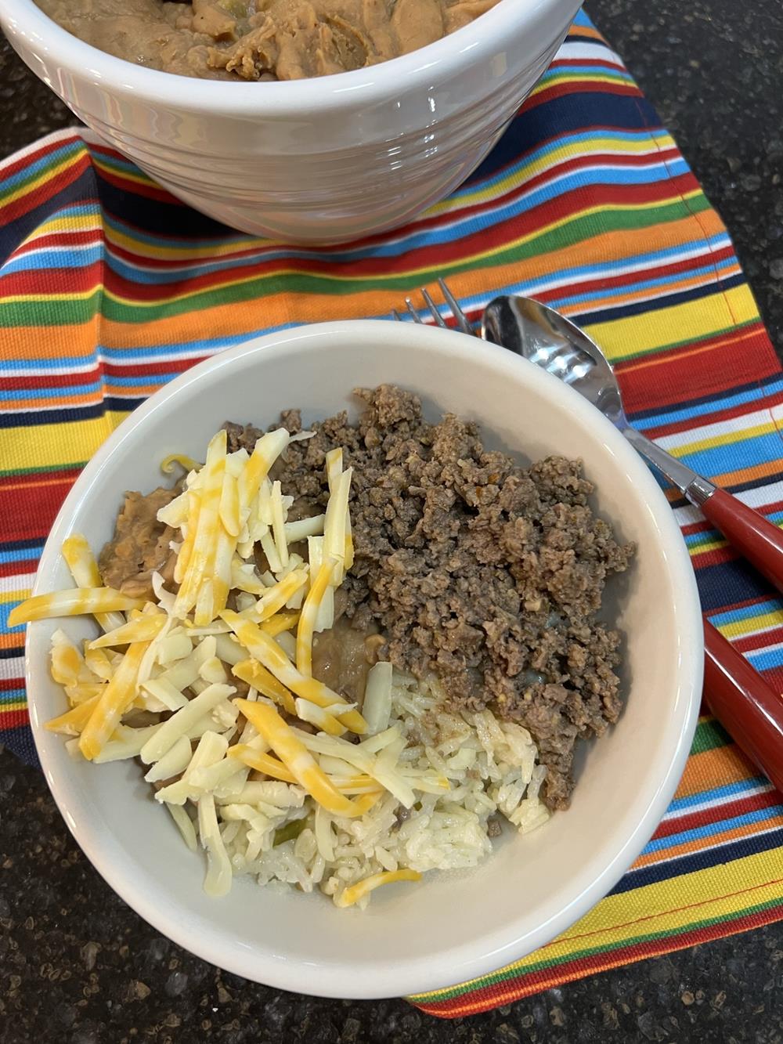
Q: How wide is the white ceramic bowl at (518,864) from the gripper's point of view, in centimetres?
A: 14.8cm.
Q: I'd like to know the width of the ground beef. Give it in centimetres.
A: 5.8cm.
Q: How far is it from the food in bowl at (366,661) over to the ground beef at (474,567), in centimetres?
A: 3.2cm.
Q: What's the distance to the metal fork at (435,311) from the camera position, in centimetres?
A: 36.0cm.
Q: Any idea how wide the food in bowl at (366,661) is, in centimetres?
A: 12.1cm.
